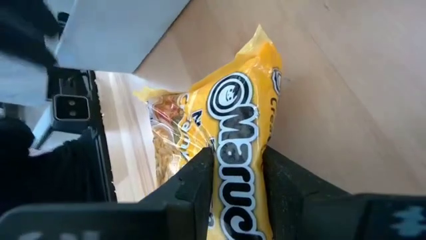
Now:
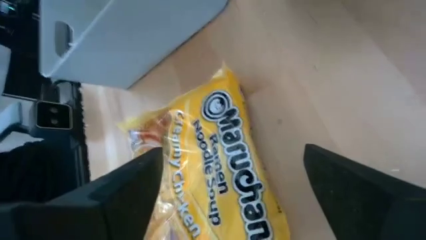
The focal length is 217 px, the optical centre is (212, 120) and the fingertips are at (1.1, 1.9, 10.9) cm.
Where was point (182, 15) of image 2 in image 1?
out of view
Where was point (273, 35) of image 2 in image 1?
out of view
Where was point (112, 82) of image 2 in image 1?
[117, 65]
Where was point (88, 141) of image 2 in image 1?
[106, 131]
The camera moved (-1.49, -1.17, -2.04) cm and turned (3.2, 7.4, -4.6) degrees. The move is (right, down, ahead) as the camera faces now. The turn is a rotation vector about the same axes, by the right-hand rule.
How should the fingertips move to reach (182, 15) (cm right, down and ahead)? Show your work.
Match in image 1: out of view, so can't triangulate
Depth ≈ 18.5 cm
Right of the camera = (x - centre x) · depth / focal length = (182 - 212) · 18.5 / 217 = -2.6 cm
Down from the camera = (y - centre y) · depth / focal length = (15 - 120) · 18.5 / 217 = -9.0 cm
From the fingertips = (right, down, depth) - fingertips = (-2.6, -9.0, 18.5) - (1.1, 1.9, 10.9) = (-3.7, -10.9, 7.6) cm
If I closed now, would that point be between the fingertips? no
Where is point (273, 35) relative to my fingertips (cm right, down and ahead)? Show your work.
Match in image 1: out of view, so can't triangulate
Depth ≈ 16.2 cm
Right of the camera = (x - centre x) · depth / focal length = (273 - 212) · 16.2 / 217 = 4.6 cm
Down from the camera = (y - centre y) · depth / focal length = (35 - 120) · 16.2 / 217 = -6.3 cm
From the fingertips = (right, down, depth) - fingertips = (4.6, -6.3, 16.2) - (1.1, 1.9, 10.9) = (3.5, -8.2, 5.3) cm
If I closed now, would that point be between the fingertips? no
